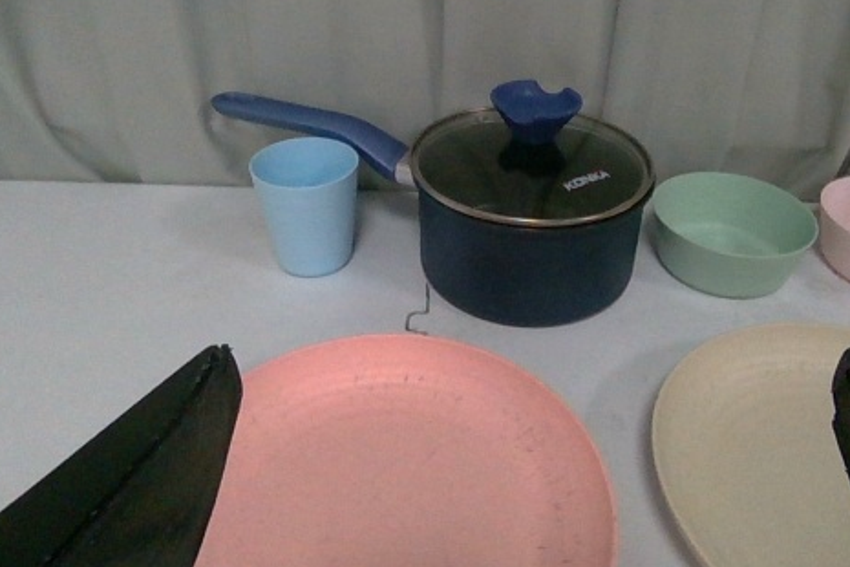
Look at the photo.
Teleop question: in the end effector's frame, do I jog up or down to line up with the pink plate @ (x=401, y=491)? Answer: To aim directly at the pink plate @ (x=401, y=491), the end effector must shift, in its own frame, down.
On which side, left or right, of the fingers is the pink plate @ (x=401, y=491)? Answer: With the gripper as reference, the pink plate @ (x=401, y=491) sits to the left.
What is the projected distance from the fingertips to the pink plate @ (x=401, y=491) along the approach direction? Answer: To be level with the pink plate @ (x=401, y=491), the gripper must still advance 17.7 cm.
